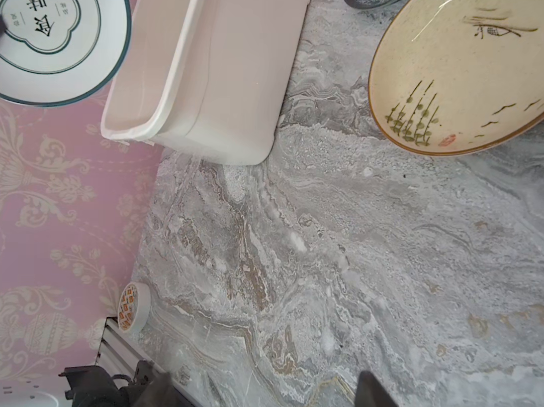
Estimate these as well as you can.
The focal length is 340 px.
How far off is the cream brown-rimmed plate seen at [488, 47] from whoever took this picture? 302 mm
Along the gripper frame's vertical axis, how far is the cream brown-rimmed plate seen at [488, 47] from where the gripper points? Up: 67 mm
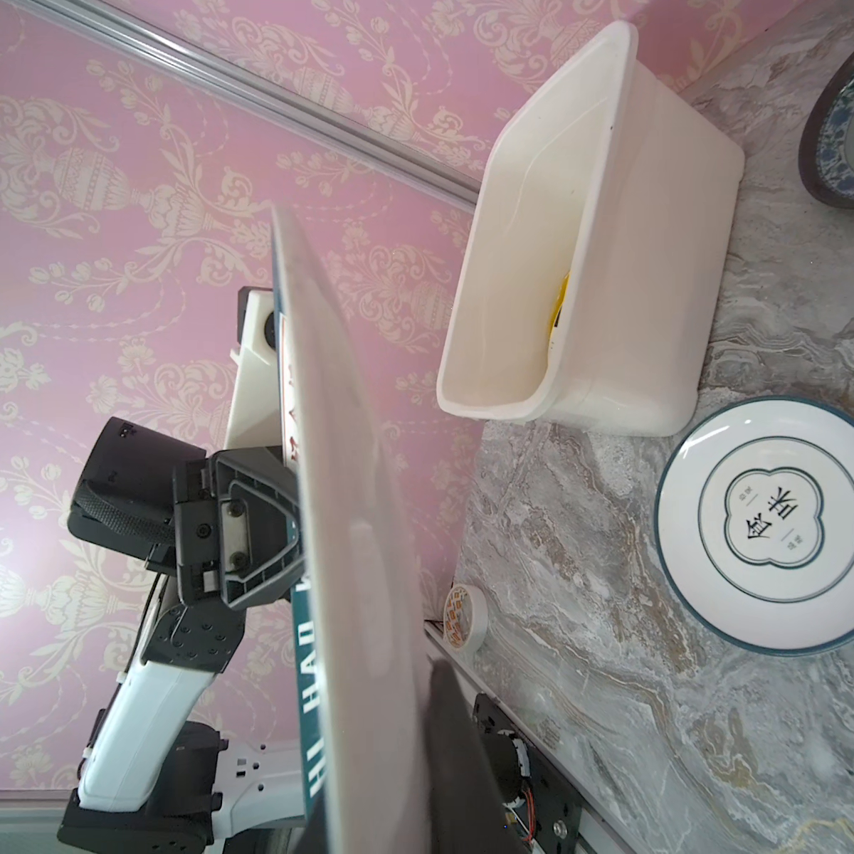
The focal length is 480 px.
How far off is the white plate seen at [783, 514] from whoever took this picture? 362 mm
